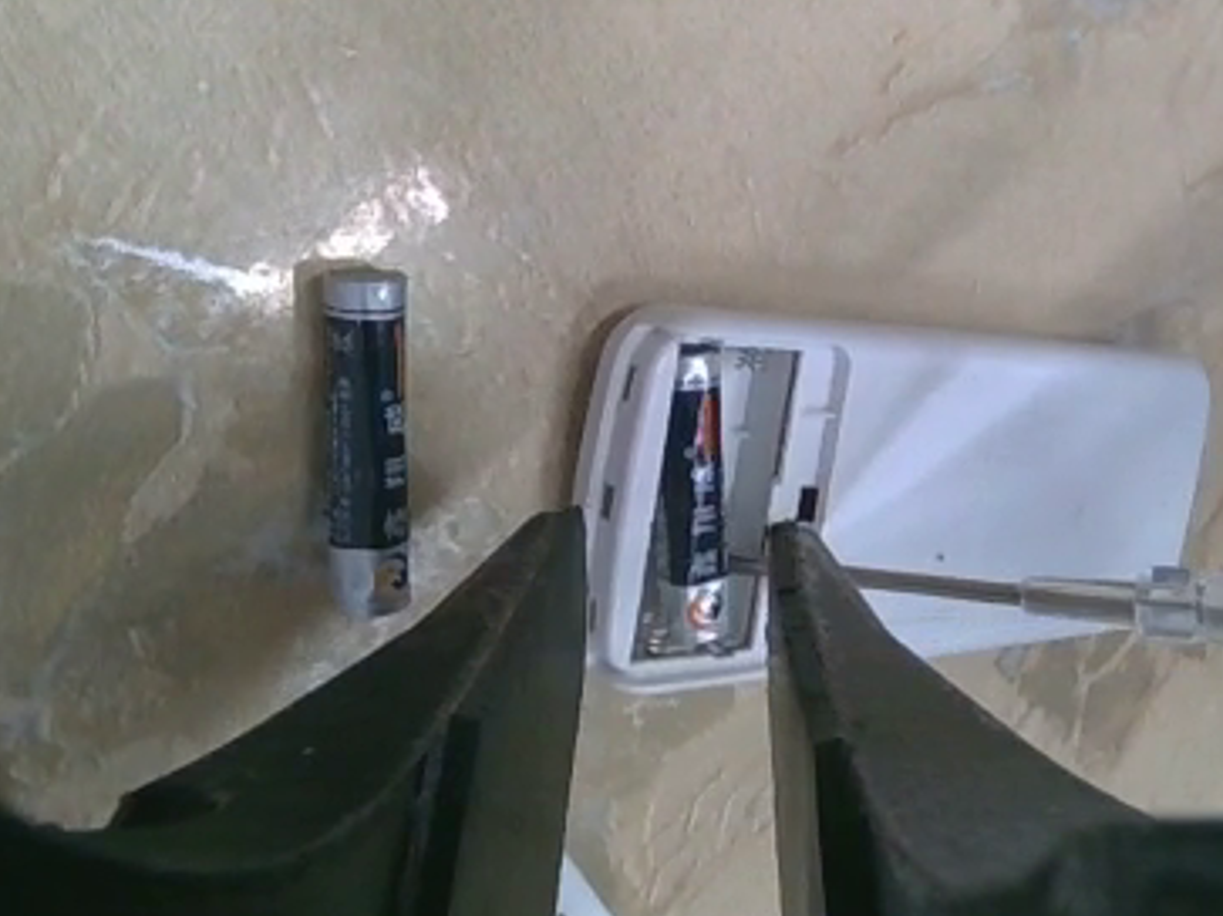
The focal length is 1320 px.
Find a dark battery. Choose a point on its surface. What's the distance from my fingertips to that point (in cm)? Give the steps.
Where the fingertips would meet: pixel (673, 547), depth ≈ 14.8 cm
Dark battery: pixel (362, 301), depth ≈ 15.4 cm
Ahead = object depth − fingertip depth = 15.4 − 14.8 = 0.6 cm
Right of the fingertips ≈ -3.7 cm
Down from the fingertips ≈ -2.8 cm
Straight-line distance = √(ahead² + right² + down²) = √(0.6² + (-3.7)² + (-2.8)²) = 4.7 cm
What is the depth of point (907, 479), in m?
0.211
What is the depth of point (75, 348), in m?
0.143
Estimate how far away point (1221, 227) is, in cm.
27.4
